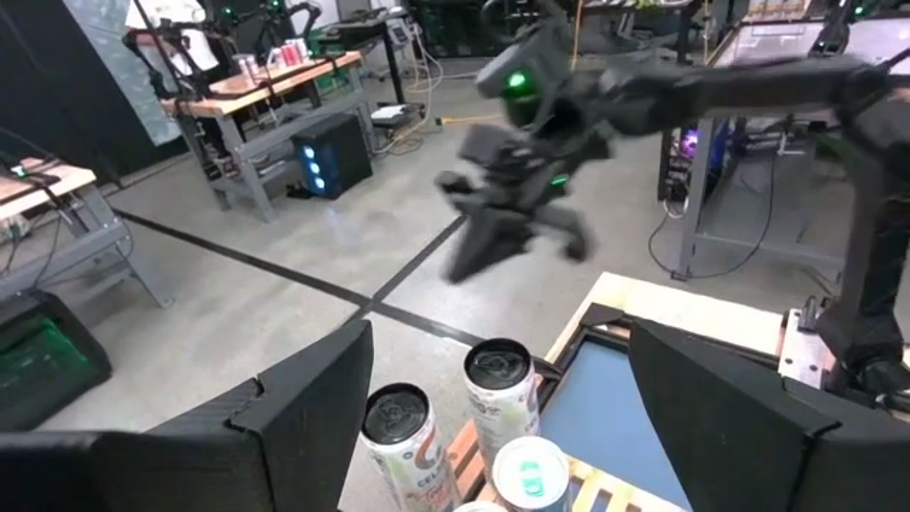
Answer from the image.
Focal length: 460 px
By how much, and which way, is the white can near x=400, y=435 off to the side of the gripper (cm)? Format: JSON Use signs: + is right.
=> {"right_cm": -5.5}
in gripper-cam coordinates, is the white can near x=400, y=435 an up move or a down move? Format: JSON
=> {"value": "down"}
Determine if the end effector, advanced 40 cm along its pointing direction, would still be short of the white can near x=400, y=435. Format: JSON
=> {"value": false}
